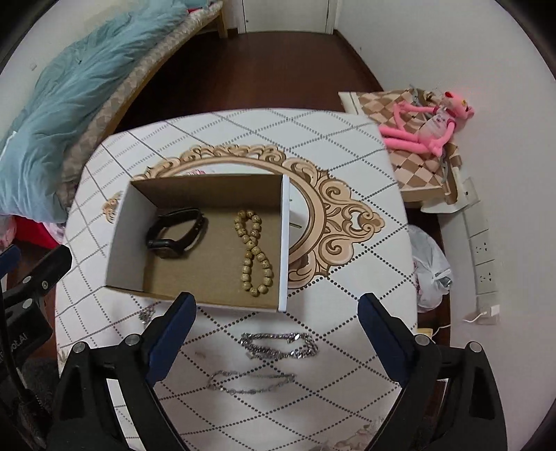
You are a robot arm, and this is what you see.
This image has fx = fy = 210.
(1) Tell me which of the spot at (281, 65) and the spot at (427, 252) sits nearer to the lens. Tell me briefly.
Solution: The spot at (427, 252), by the look of it.
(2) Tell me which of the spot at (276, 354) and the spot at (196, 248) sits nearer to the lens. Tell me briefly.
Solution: The spot at (276, 354), by the look of it.
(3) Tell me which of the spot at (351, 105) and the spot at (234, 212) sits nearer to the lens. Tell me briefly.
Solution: The spot at (234, 212), by the look of it.
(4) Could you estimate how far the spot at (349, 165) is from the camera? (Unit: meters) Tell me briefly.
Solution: The spot at (349, 165) sits about 0.277 meters away.
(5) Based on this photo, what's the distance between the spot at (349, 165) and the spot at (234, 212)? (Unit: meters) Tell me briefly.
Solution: Somewhere around 0.169 meters.
